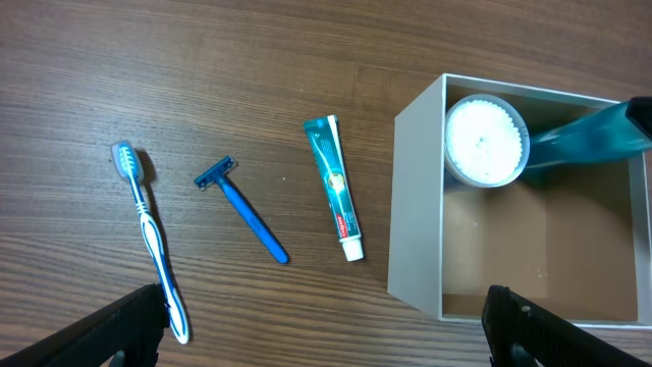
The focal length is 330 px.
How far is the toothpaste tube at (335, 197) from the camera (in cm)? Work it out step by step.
Actual size: about 14.2 cm
Edges: (319, 118), (349, 260)
Size in pixels = sqrt((349 - 319)^2 + (260 - 118)^2) = 145 px
Distance = focal length * actual size / size in pixels = 330 * 14.2 / 145 = 32.3 cm
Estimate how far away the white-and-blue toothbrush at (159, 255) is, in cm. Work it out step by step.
Actual size: about 18.5 cm
Edges: (120, 141), (188, 340)
Size in pixels = sqrt((188 - 120)^2 + (340 - 141)^2) = 210 px
Distance = focal length * actual size / size in pixels = 330 * 18.5 / 210 = 29.1 cm
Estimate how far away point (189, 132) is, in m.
0.320
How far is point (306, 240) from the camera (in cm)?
32.3
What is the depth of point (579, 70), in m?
0.406
